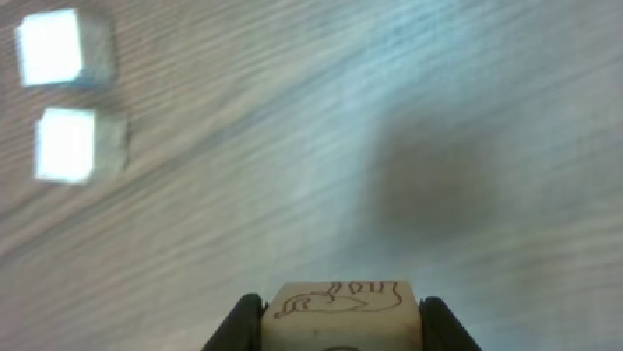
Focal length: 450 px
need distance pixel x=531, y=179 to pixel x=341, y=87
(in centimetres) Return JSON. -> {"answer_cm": 10.7}
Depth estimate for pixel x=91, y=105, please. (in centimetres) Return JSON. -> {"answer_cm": 27.0}
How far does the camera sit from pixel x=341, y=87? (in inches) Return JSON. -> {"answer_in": 9.2}
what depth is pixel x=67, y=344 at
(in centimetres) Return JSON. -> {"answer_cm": 29.5}
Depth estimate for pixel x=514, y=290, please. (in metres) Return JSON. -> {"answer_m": 0.227}
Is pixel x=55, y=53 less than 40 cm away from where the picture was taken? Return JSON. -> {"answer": true}
